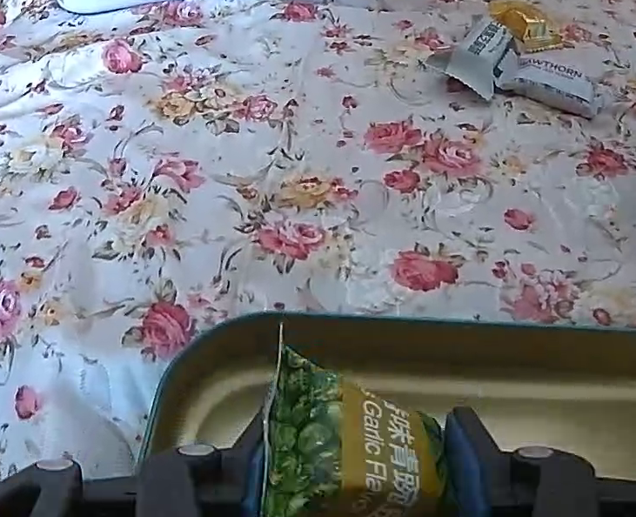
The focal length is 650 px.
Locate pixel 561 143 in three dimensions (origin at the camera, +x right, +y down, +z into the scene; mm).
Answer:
(124, -60, 314)

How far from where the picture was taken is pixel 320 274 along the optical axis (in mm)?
255

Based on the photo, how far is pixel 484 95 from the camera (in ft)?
1.08

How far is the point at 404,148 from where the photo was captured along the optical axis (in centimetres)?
30.9

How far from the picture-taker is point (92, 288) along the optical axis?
250 mm

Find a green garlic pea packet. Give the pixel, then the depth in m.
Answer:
(344,470), 0.118 m

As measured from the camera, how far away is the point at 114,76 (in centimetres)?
35.6

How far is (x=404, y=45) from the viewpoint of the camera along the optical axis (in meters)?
0.38

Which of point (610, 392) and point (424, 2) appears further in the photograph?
point (424, 2)

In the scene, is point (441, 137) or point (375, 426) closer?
point (375, 426)

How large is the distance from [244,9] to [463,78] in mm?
163

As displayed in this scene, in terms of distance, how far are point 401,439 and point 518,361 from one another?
0.11 m

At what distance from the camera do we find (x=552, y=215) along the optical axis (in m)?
0.28

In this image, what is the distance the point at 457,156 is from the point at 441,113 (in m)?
0.04

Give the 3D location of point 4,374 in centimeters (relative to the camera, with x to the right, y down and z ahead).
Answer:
(-12.1, 4.4, 22.7)

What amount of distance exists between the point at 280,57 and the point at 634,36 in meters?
0.25

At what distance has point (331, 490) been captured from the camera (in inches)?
4.53

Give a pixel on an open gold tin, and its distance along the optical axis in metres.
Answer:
(627, 378), 0.227 metres

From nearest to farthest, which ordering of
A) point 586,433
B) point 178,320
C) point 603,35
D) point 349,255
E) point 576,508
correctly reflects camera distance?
1. point 576,508
2. point 586,433
3. point 178,320
4. point 349,255
5. point 603,35
